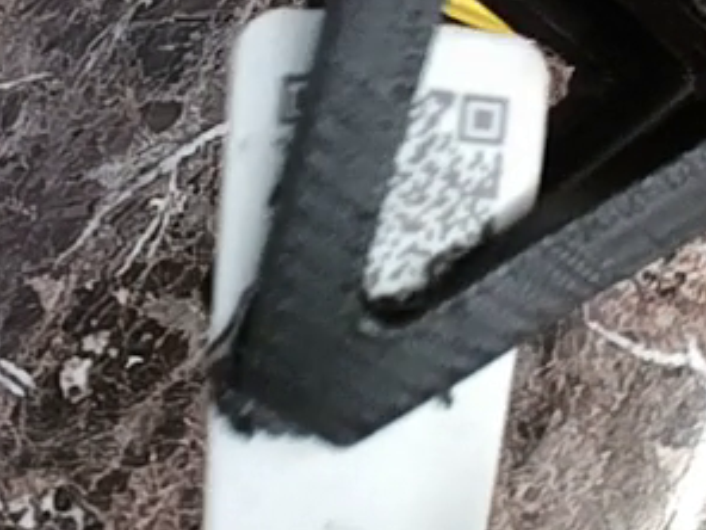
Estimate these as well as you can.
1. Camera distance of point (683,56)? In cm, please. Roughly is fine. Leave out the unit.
8
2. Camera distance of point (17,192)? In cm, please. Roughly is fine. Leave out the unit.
31
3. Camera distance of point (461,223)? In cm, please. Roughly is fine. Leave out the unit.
8
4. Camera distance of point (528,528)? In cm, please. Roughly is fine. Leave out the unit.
28
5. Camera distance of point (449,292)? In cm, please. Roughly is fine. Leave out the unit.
8
